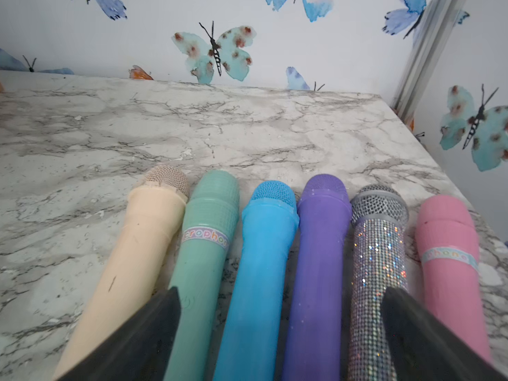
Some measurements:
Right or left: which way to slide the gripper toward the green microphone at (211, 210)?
left

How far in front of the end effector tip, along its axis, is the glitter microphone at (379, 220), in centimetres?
~9.2 cm

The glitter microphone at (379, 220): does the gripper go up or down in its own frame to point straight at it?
down

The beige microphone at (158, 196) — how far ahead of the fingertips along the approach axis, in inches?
~3.7 in

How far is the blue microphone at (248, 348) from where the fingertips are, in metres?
~0.055 m

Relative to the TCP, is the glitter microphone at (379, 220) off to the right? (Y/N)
Y

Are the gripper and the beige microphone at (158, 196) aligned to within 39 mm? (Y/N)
N

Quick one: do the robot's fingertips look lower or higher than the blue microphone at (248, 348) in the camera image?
higher

